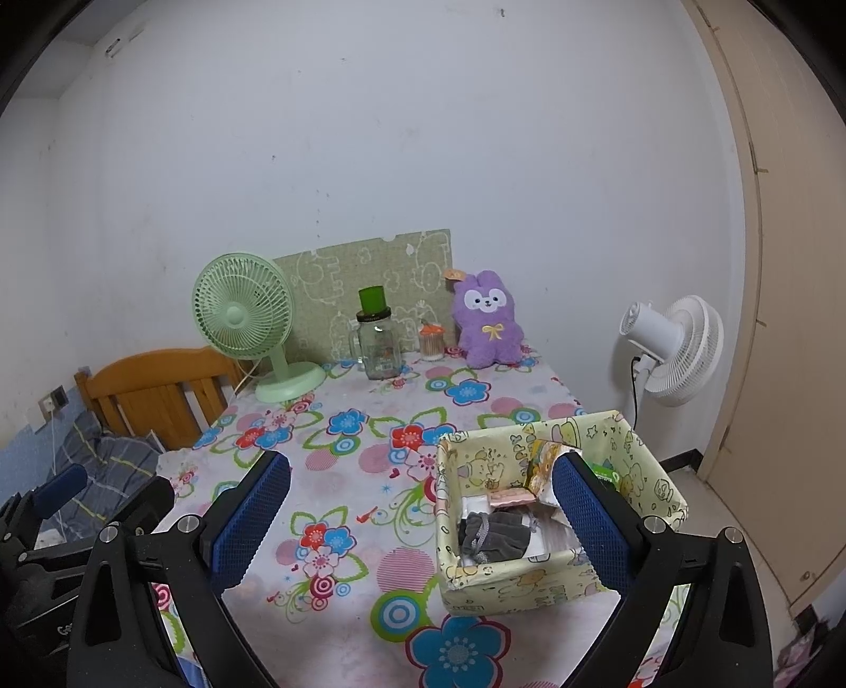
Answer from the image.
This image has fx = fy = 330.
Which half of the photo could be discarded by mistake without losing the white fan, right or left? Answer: left
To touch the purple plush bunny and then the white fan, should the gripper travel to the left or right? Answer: right
